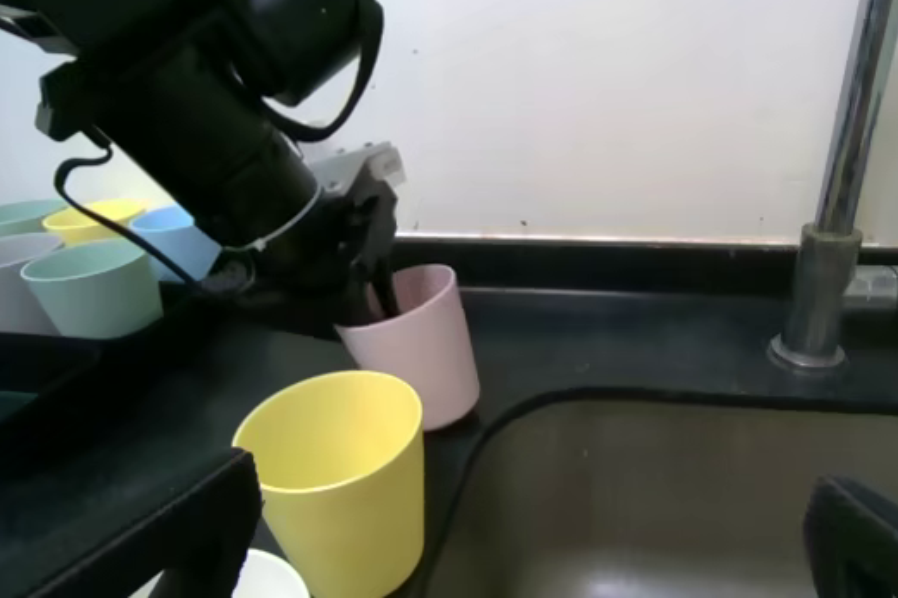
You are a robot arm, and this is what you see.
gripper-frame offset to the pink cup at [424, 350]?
left: 6.2 centimetres, down: 10.1 centimetres and forward: 18.4 centimetres
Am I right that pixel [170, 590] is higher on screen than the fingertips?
no
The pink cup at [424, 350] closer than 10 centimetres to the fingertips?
no
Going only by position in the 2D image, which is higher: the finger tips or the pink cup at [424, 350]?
the pink cup at [424, 350]
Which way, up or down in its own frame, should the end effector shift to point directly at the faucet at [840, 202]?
down
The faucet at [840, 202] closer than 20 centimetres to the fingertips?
no
